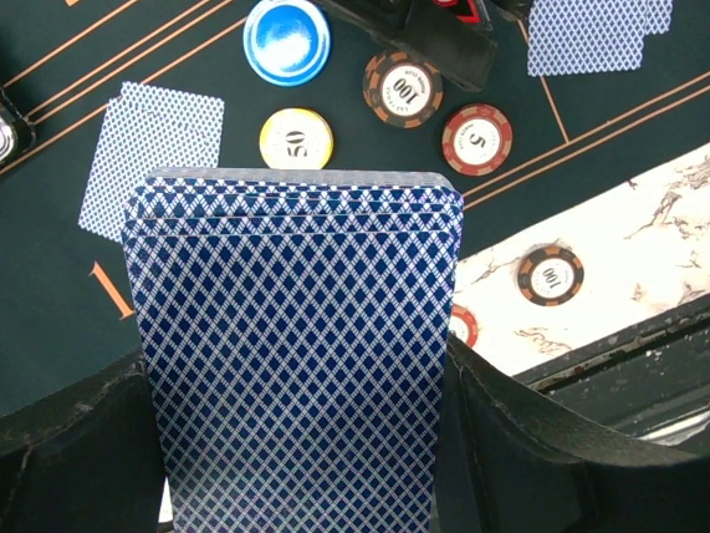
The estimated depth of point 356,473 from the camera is 12.3 cm.
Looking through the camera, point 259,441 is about 11.9 cm away.
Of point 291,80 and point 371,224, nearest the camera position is point 371,224.
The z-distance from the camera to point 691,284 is 35.8 cm.
